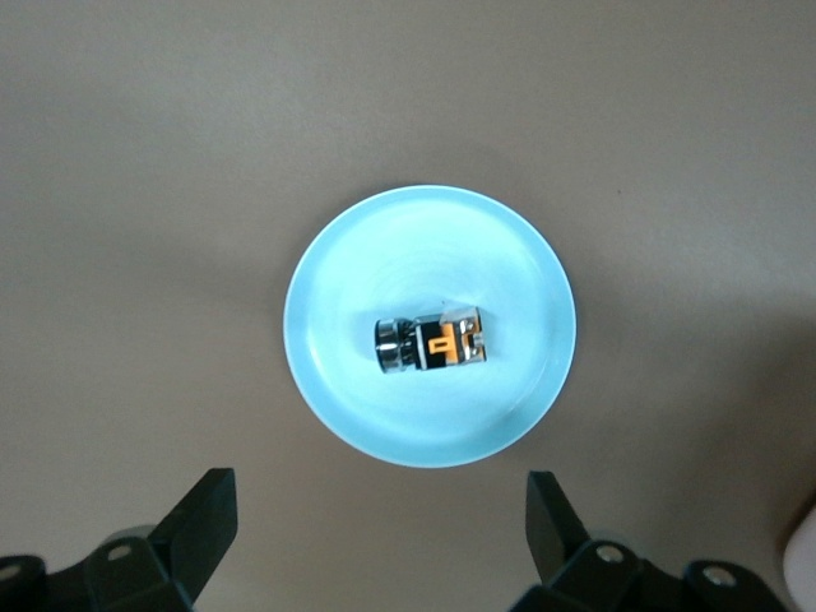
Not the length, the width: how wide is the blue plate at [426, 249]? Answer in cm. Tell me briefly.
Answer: About 18.6 cm across.
